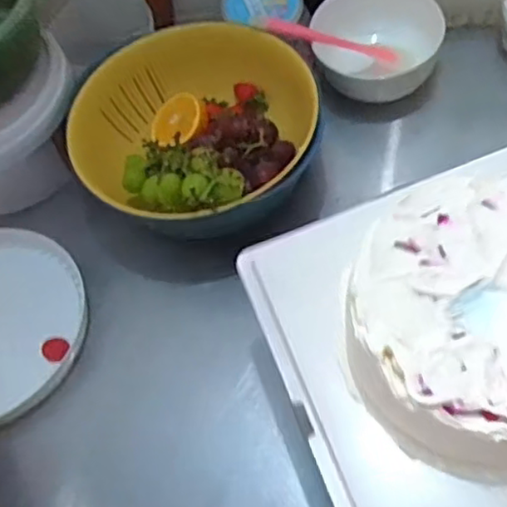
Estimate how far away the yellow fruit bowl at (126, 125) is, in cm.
68.3
